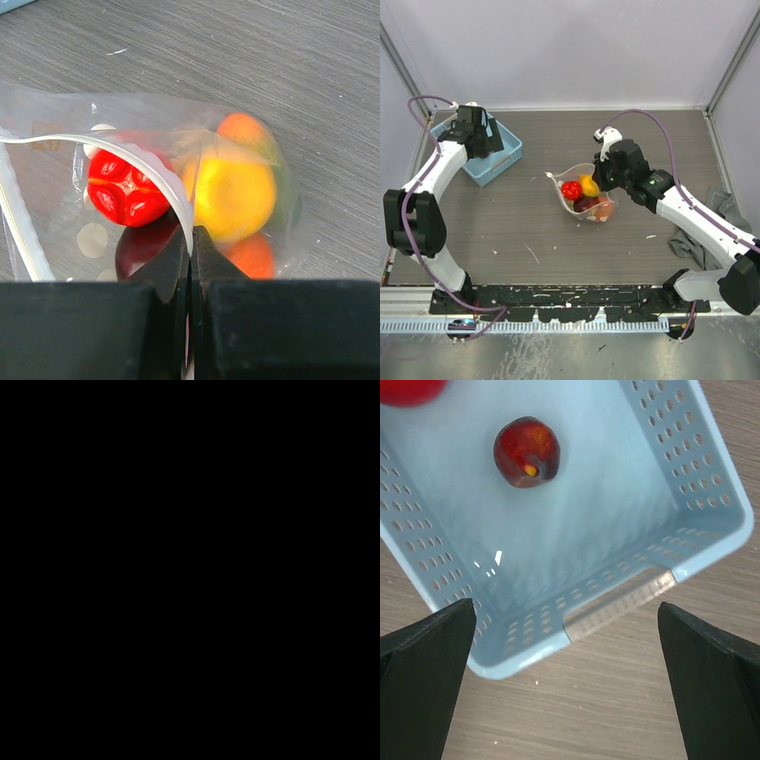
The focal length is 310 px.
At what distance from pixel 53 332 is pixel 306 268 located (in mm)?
319

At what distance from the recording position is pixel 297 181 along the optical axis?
1.057ft

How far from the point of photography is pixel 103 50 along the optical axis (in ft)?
1.21

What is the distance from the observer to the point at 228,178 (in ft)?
0.70

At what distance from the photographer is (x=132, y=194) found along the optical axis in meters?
0.21

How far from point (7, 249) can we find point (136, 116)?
22.1cm

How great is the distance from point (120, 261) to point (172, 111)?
0.603ft

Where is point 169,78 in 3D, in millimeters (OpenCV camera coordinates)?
(-24, -127, 354)

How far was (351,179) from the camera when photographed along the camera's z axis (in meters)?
0.31

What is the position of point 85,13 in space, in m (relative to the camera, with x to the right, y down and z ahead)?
(-0.126, -0.213, 0.378)

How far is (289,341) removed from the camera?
3.0 cm

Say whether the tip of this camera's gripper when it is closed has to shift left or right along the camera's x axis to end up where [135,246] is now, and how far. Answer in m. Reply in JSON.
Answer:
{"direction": "left", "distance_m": 0.040}

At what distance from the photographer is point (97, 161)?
0.22 meters

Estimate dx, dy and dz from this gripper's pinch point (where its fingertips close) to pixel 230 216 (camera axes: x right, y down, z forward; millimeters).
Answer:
(27, -1, 66)

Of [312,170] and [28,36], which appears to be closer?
[312,170]

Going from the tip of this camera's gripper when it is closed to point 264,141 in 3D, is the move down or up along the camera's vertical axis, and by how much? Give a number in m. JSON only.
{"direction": "up", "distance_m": 0.064}

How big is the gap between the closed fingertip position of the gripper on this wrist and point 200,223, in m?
0.07

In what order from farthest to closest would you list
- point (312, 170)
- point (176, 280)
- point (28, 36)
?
point (28, 36)
point (312, 170)
point (176, 280)

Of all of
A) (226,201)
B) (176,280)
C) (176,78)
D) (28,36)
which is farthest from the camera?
(28,36)

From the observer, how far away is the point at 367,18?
12.74 inches

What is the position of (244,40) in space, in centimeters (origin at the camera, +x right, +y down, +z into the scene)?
(6.0, -16.6, 34.3)

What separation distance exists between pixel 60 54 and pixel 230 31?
205 mm

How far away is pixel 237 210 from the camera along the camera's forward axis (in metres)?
0.22

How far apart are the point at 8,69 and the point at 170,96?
21.2 cm

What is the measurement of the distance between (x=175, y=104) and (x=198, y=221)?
0.590 ft

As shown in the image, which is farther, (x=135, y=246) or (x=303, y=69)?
(x=303, y=69)

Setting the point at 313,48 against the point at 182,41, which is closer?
the point at 313,48
